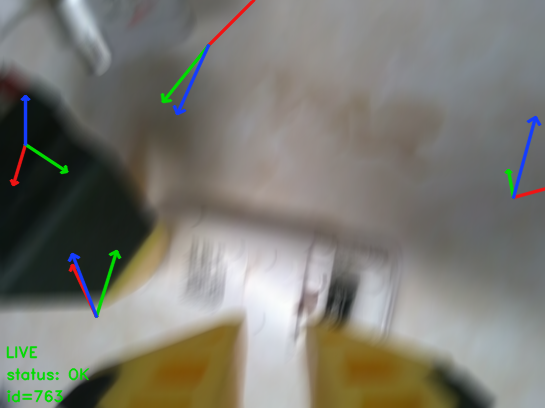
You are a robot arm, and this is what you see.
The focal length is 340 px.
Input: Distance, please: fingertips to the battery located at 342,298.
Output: 5.4 cm
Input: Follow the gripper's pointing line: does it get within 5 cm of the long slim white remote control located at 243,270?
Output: yes
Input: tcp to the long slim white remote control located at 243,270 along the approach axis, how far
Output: 5.3 cm
